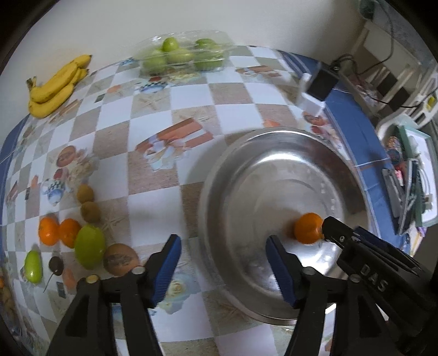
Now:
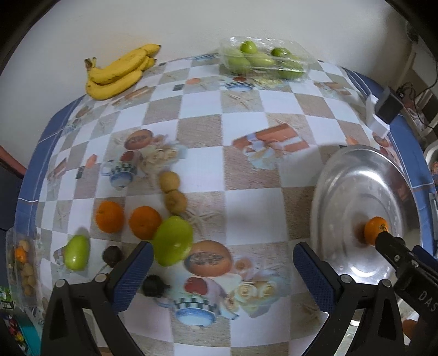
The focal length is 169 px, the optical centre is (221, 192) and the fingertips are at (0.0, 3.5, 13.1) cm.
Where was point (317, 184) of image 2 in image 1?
[207, 178]
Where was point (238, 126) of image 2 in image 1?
[143, 129]
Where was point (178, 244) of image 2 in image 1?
[90, 249]
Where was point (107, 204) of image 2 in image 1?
[44, 221]
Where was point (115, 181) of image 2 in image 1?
[51, 198]
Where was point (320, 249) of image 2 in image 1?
[220, 244]
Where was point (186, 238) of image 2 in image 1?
[94, 244]
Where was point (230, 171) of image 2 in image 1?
[133, 175]
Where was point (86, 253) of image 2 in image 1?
[39, 266]
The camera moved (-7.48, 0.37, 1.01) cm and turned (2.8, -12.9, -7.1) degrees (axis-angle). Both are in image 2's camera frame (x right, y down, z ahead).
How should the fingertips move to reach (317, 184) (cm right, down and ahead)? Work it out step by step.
Match in image 1: (207, 178)
Lens distortion: too large to triangulate
Depth: about 15.4 cm
Right of the camera: about 9.9 cm
Down from the camera: about -0.8 cm
Offset = (right, down, depth) - fingertips = (9.9, -0.8, 15.4) - (0.0, 3.5, 13.1) = (9.9, -4.3, 2.3) cm
Between the fingers? no
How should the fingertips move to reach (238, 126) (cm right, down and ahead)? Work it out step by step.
Match in image 1: (143, 129)
Lens distortion: too large to triangulate
Depth: about 22.5 cm
Right of the camera: about 2.3 cm
Down from the camera: about -9.5 cm
Offset = (right, down, depth) - fingertips = (2.3, -9.5, 22.5) - (0.0, 3.5, 13.1) = (2.3, -13.0, 9.4) cm
Between the fingers? no
